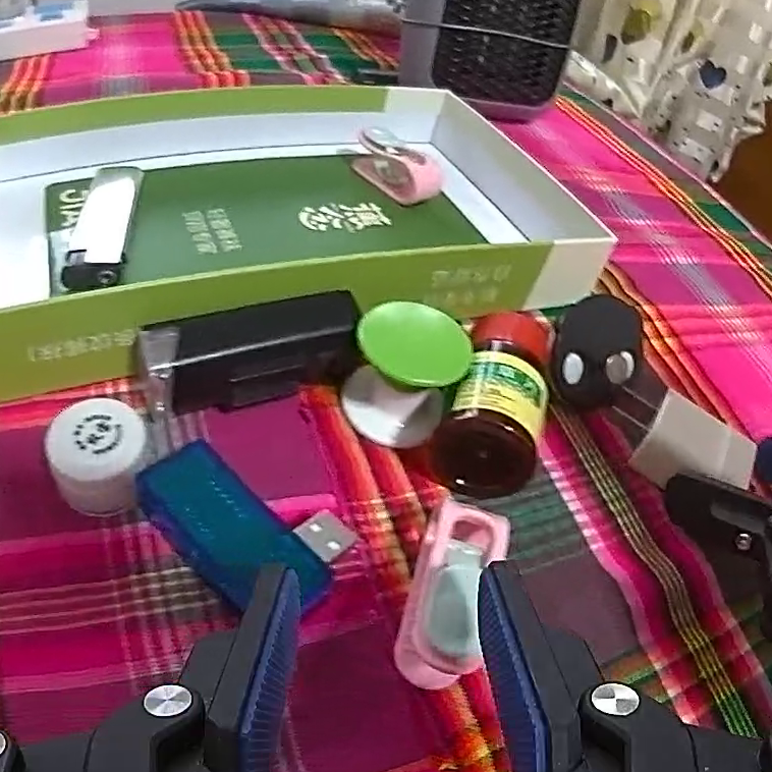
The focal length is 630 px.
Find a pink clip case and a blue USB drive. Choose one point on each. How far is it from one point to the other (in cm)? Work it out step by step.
Pink clip case: at (452, 608), depth ≈ 13.4 cm
Blue USB drive: at (233, 527), depth ≈ 14.4 cm
Gap in the image plane ≈ 5.3 cm
Depth gap = 14.4 − 13.4 = 1.0 cm
Straight-line distance = √(gap in the image plane² + depth gap²) = √(5.3² + 1.0²) = 5.4 cm
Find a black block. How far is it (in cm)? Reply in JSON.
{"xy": [249, 353], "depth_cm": 16.9}
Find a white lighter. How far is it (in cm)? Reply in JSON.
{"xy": [101, 231], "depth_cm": 21.0}
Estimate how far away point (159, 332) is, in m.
0.163
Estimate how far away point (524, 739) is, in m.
0.077
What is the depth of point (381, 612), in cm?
15.3
